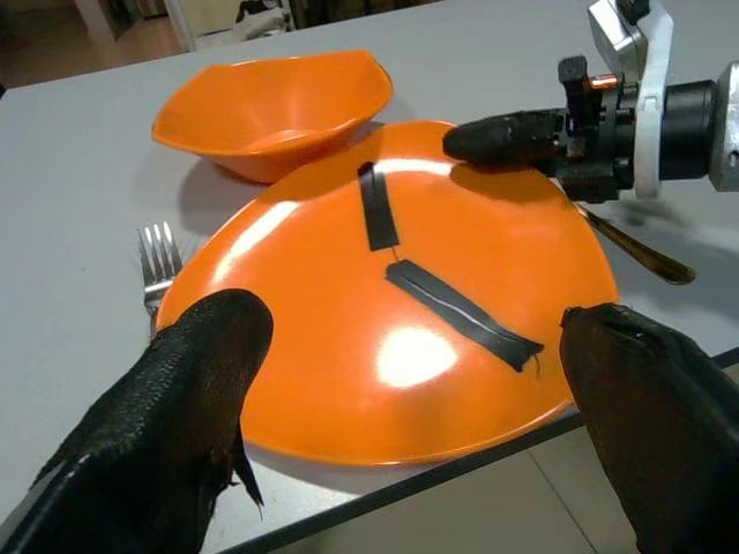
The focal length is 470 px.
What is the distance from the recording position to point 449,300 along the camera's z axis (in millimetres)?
254

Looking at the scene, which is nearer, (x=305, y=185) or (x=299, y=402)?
(x=299, y=402)

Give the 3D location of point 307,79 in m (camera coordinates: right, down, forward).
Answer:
(-0.058, -0.179, 0.416)

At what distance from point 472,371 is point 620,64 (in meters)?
0.189

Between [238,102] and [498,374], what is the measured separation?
0.331 metres

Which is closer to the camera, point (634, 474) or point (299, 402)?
point (634, 474)

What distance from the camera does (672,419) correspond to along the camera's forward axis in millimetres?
65

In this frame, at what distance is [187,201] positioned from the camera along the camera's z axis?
1.196ft

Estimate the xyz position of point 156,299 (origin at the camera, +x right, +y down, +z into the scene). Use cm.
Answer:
(-13.3, 1.3, 28.5)

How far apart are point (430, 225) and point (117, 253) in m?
0.219

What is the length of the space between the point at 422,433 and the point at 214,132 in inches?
12.04

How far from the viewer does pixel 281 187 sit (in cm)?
32.5

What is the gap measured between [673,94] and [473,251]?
12.5 centimetres

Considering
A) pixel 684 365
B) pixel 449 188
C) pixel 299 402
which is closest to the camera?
pixel 684 365

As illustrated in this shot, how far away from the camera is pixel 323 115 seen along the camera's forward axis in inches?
16.14

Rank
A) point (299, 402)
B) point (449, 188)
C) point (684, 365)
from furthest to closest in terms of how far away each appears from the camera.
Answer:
point (449, 188) > point (299, 402) > point (684, 365)

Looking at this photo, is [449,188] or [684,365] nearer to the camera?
[684,365]

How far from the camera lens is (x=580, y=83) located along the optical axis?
23.0cm

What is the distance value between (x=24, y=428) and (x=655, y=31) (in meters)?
0.383

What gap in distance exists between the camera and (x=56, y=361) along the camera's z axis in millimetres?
265

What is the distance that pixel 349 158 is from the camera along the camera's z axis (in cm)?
33.8

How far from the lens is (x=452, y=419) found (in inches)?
8.02

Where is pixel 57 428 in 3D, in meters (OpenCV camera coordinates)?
(-0.160, 0.076, 0.234)
